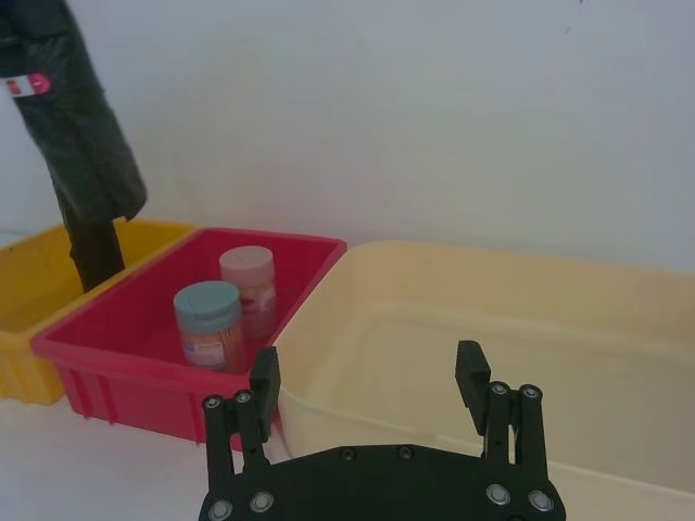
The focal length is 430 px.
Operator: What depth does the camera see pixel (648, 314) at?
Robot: 39.2 cm
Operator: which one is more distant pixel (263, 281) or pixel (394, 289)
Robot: pixel (394, 289)
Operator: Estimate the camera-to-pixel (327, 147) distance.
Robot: 47.9 cm
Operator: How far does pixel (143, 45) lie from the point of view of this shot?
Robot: 47.9 cm
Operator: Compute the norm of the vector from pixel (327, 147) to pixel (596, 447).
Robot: 37.5 cm
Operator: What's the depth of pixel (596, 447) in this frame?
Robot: 30.0 cm
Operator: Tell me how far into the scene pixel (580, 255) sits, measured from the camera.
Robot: 44.5 cm
